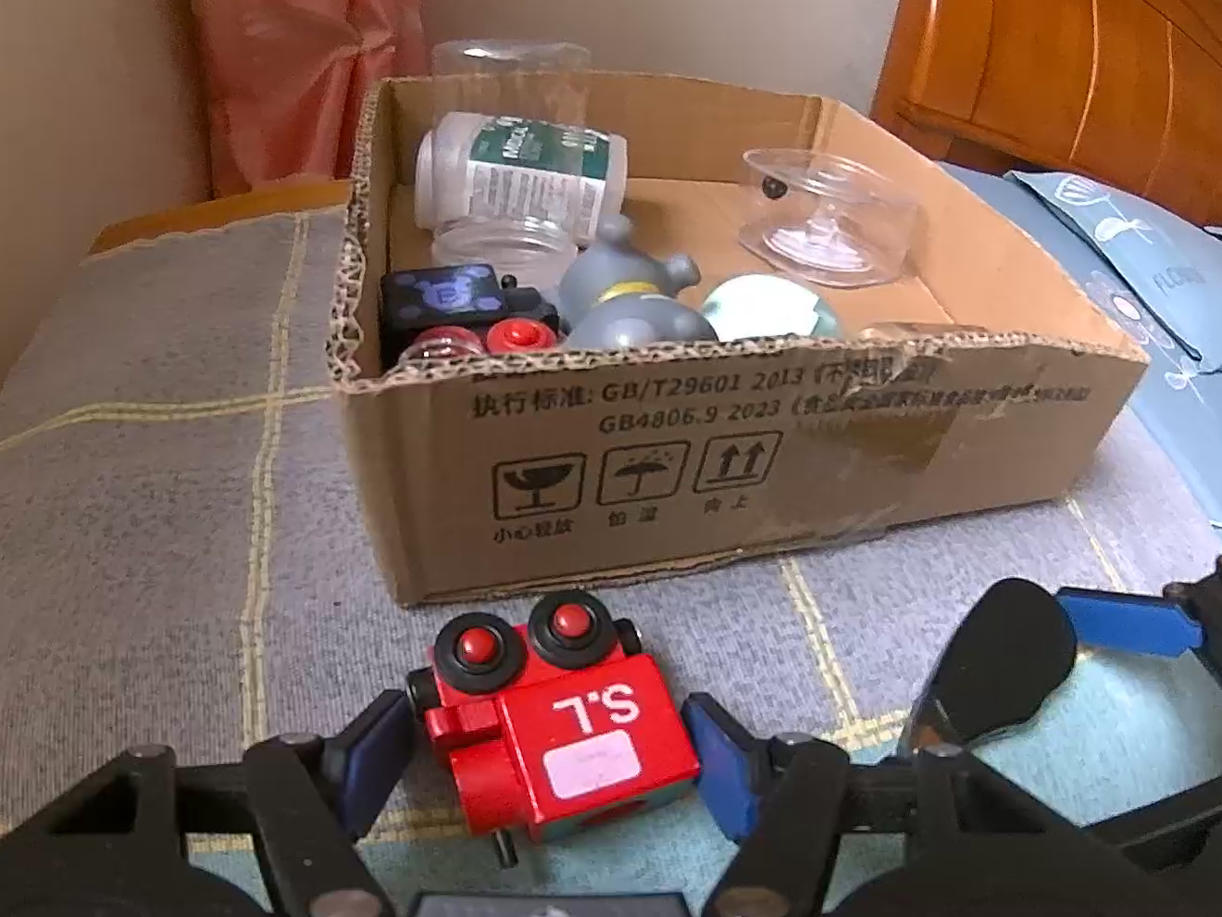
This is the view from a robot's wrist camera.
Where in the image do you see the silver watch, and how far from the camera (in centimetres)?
I can't spot any silver watch.
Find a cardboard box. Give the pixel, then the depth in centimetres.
(742, 456), 15.6 cm
